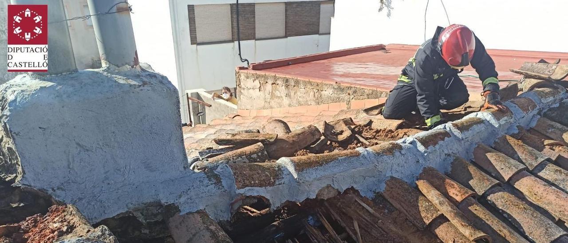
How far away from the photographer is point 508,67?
753cm

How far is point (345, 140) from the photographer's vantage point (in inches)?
135

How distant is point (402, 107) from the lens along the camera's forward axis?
4457 millimetres

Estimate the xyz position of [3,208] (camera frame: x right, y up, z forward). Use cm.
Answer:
(-120, -37, 160)

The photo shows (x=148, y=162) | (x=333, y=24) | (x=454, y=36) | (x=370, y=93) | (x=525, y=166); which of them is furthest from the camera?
(x=333, y=24)

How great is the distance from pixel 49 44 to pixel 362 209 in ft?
6.01

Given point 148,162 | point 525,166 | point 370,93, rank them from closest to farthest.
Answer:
1. point 148,162
2. point 525,166
3. point 370,93

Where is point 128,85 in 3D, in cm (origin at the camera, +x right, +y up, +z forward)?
(-70, 16, 168)

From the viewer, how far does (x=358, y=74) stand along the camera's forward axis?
8.23m

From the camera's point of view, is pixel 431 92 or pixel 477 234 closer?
pixel 477 234

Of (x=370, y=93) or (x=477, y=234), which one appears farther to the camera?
(x=370, y=93)

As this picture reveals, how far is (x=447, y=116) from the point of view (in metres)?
4.19

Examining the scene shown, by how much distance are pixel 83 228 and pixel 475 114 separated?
3.25m

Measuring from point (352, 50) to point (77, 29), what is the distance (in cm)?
1003

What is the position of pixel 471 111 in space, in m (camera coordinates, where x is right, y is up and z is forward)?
(2.07, 0.12, 4.14)

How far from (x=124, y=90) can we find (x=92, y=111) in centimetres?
16

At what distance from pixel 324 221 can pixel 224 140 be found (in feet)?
3.91

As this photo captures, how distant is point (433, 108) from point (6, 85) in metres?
3.58

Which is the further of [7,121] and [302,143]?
[302,143]

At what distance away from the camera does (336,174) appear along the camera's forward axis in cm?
225

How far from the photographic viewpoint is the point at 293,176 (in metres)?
2.12

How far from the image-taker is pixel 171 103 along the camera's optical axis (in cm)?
182

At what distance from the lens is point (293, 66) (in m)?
9.94
